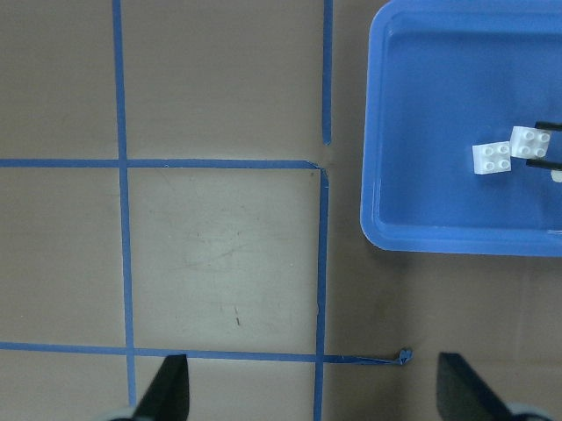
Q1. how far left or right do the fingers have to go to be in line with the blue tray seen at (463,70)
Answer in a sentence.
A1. It comes to 187 mm to the right.

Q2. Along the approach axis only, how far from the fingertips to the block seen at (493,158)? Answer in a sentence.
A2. It's 292 mm.

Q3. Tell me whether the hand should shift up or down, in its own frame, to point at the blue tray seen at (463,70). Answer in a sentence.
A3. In the end effector's frame, pointing straight at the blue tray seen at (463,70) requires the gripper to move up.

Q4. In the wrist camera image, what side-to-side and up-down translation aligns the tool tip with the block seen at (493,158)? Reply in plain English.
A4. 216 mm to the right and 86 mm up, then it's aligned.

